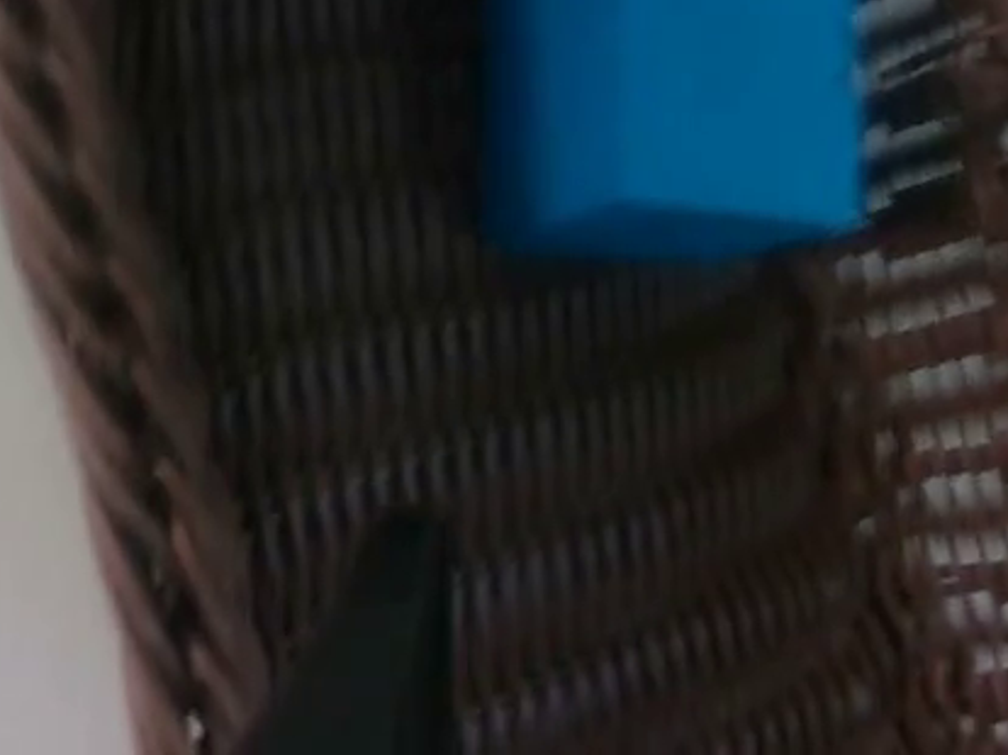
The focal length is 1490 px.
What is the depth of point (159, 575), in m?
0.200
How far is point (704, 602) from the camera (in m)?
0.297
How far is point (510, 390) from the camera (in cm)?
28.6
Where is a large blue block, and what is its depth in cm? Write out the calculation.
Location: (673, 81)
Opposite edges: (485, 79), (860, 79)
Apparent size = 860 - 485 = 375 px
True size ~ 6.6 cm
Distance = focal length * true size / apparent size = 1490 * 6.6 / 375 = 26.2 cm
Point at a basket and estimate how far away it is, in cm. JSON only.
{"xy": [42, 174], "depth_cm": 20.0}
